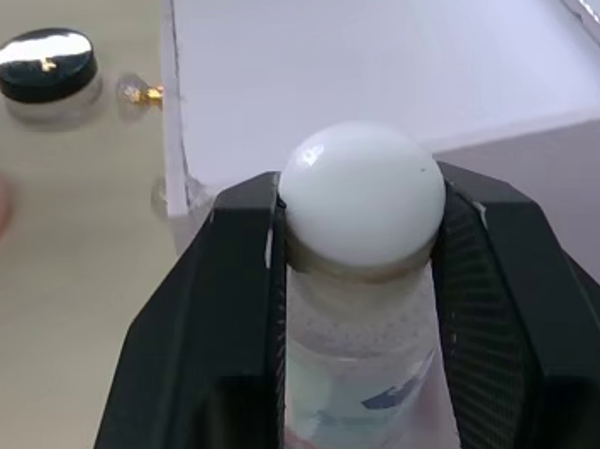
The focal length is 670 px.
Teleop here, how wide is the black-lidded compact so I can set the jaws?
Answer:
approximately 5.1 cm
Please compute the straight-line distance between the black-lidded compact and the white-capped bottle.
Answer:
approximately 30.1 cm
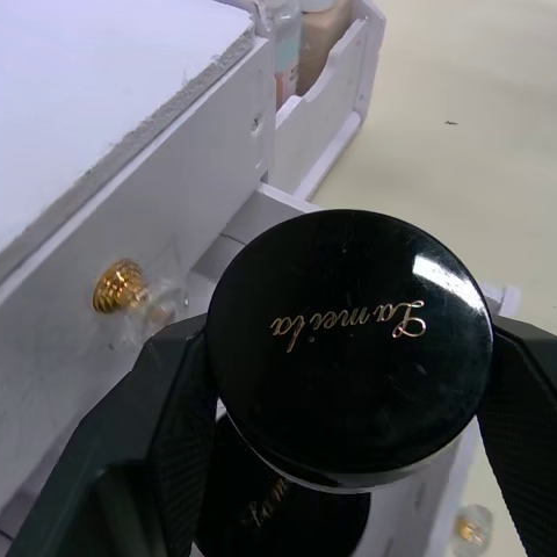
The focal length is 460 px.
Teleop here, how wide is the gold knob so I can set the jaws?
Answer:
approximately 1.4 cm
